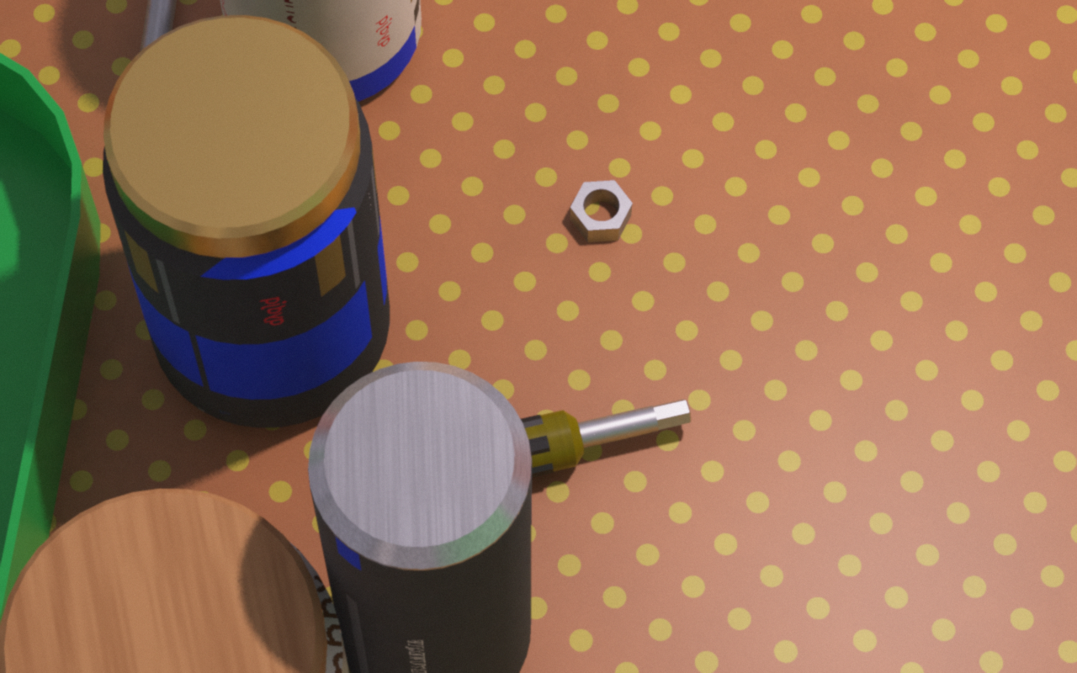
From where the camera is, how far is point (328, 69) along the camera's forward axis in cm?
69.5

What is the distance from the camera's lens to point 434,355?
2.622 ft

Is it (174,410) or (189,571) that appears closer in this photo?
(189,571)

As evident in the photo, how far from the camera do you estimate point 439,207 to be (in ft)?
2.688

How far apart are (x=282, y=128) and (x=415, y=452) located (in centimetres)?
9.9

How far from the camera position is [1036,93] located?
836mm

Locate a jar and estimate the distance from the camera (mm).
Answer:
[249, 218], 678 mm

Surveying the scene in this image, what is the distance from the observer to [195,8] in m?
0.848

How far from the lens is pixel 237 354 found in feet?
2.414

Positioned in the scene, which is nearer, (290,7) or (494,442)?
(494,442)

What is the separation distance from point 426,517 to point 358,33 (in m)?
0.206

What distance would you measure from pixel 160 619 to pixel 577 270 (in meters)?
0.199

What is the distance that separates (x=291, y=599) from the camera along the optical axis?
26.33 inches

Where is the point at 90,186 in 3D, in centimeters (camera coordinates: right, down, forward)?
(-13.5, -4.5, 82.2)

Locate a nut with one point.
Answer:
(604, 195)

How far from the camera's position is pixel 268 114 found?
690mm

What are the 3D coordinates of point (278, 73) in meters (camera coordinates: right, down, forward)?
(-0.067, -0.067, 0.695)

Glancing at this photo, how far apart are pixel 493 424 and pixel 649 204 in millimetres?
190

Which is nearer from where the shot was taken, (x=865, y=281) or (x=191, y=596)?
(x=191, y=596)
